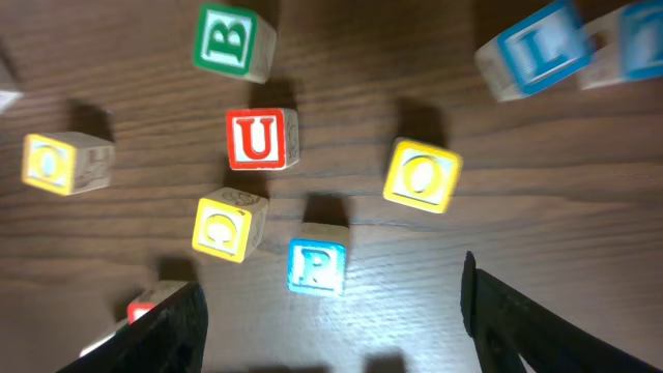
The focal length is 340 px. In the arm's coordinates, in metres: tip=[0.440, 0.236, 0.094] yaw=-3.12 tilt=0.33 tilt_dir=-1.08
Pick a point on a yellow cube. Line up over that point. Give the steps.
Yellow cube: at (425, 167)
Spot straight below the gripper: (356, 221)
Error right in the picture ≈ 0.034 m
Error up in the picture ≈ 0.034 m
Picture right, in the arm's axes = (cos(yaw), sin(yaw)) = (cos(-3.12), sin(-3.12)) = (-1.000, -0.022)
Picture up, in the arm's axes = (-sin(yaw), cos(yaw)) = (0.022, -1.000)
Move = error right · picture right + error up · picture up = 0.034 · (-1.000, -0.022) + 0.034 · (0.022, -1.000) = (-0.033, -0.035) m
Goal = tip + move = (0.440, 0.236) + (-0.033, -0.035) = (0.407, 0.201) m
Length of the move = √((-0.033)² + (-0.035)²) = 0.048 m
Lined up already (within 0.02 m)? 0.048 ≥ 0.02, so no
